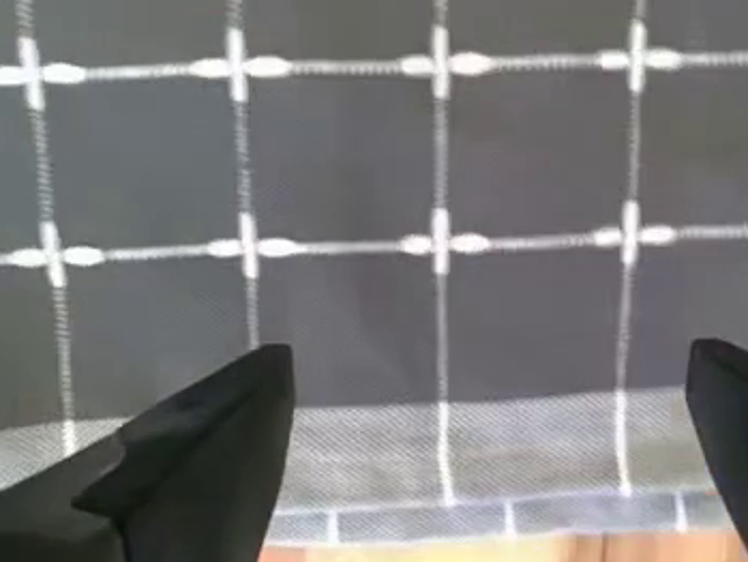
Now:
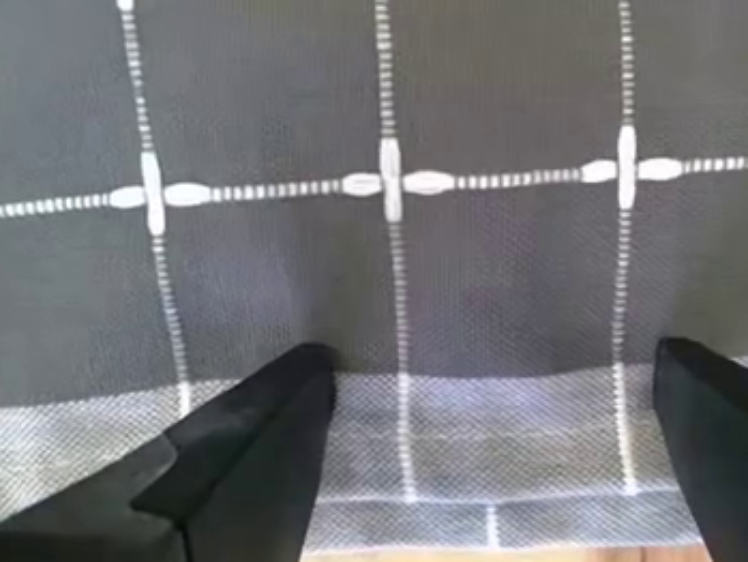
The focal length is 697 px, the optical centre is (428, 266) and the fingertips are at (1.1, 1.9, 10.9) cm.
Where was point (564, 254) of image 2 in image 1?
[579, 302]
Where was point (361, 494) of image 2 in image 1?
[406, 502]
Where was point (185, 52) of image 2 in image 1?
[284, 137]
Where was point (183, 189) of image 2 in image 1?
[274, 243]
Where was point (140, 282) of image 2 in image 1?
[232, 319]
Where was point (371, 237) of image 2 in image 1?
[422, 287]
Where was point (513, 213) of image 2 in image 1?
[538, 269]
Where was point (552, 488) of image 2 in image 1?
[561, 489]
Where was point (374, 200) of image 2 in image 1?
[426, 257]
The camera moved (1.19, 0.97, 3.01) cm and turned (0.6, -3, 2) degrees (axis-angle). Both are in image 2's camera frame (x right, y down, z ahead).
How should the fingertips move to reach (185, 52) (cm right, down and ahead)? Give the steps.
Same point in image 1: (284, 137)
Lens distortion: small
Without the rotation = (284, 137) rotated by (-0.6, 3, -2) degrees = (318, 150)
Disparity in x = 318 − 185 = 133 px
Pixels from centre = 318 − 428 = -110 px
Depth = (focal length × move right − pixels from centre × move ahead) ÷ disparity = (697 × 1.19 − (-110) × 3.01) ÷ 133 = (829.43 − (-331.1)) ÷ 133 = 1160.53 ÷ 133 = 8.7 cm
Right of the camera = (x − centre x) × depth ÷ focal length = (185 − 428) × 8.7 ÷ 697 = -3.0 cm
Down from the camera = (y − centre y) × depth ÷ focal length = (52 − 266) × 8.7 ÷ 697 = -2.7 cm
From the fingertips = (right, down, depth) − fingertips = (-3.0, -2.7, 8.7) − (1.1, 1.9, 10.9) = (-4.1, -4.6, -2.2) cm
Between the fingers? no
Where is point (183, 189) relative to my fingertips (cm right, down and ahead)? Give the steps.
Same point in image 1: (274, 243)
Lens distortion: small
Without the rotation = (274, 243) rotated by (-0.6, 3, -2) degrees = (311, 255)
Disparity in x = 311 − 183 = 128 px
Pixels from centre = 311 − 428 = -117 px
Depth = (focal length × move right − pixels from centre × move ahead) ÷ disparity = (697 × 1.19 − (-117) × 3.01) ÷ 128 = (829.43 − (-352.17)) ÷ 128 = 1181.6 ÷ 128 = 9.2 cm
Right of the camera = (x − centre x) × depth ÷ focal length = (183 − 428) × 9.2 ÷ 697 = -3.2 cm
Down from the camera = (y − centre y) × depth ÷ focal length = (189 − 266) × 9.2 ÷ 697 = -1.0 cm
From the fingertips = (right, down, depth) − fingertips = (-3.2, -1.0, 9.2) − (1.1, 1.9, 10.9) = (-4.3, -2.9, -1.7) cm
Between the fingers? no
